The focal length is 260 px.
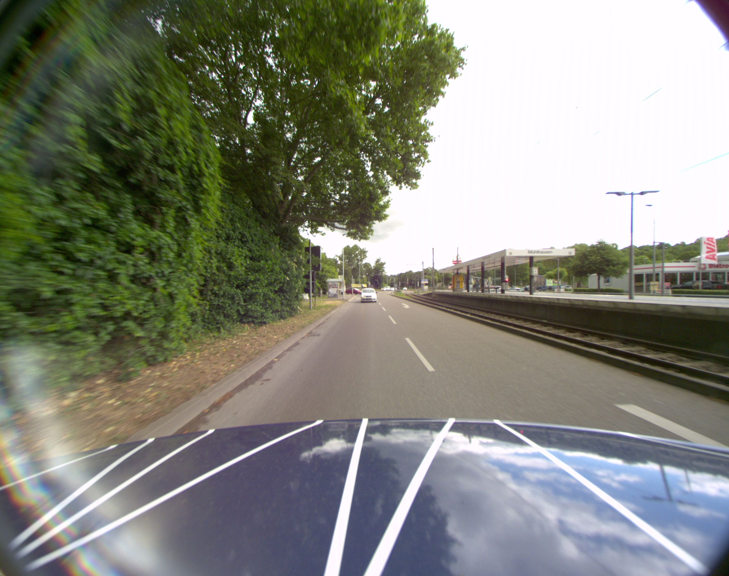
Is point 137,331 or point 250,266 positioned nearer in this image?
point 137,331

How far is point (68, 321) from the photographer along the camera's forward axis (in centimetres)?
282

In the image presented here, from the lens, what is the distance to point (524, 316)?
549 inches

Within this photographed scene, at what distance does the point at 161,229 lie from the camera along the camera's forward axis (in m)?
3.97

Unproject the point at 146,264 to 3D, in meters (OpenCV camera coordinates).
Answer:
(-3.38, -0.40, 3.93)

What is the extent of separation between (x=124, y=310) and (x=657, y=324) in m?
12.5

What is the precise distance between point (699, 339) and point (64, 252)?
1239cm

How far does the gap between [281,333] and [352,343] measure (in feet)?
8.50

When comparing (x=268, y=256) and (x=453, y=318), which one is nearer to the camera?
(x=268, y=256)

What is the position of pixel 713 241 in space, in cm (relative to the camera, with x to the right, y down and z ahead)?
(3761, -533, 2772)

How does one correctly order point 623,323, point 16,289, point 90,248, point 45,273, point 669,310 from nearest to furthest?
point 16,289
point 45,273
point 90,248
point 669,310
point 623,323

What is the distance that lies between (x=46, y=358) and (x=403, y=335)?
7.77m

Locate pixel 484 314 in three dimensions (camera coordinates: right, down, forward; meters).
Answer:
(7.39, 1.44, 15.99)

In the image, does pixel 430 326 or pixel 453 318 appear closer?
pixel 430 326

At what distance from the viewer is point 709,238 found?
27.9 meters

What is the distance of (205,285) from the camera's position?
6.49m

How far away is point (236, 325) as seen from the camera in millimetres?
8107

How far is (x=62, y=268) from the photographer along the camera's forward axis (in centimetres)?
268

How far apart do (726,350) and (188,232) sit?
467 inches

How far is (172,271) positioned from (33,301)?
1869 mm

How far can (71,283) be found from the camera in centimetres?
286

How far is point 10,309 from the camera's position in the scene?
227cm

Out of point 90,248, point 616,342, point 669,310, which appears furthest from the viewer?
point 616,342
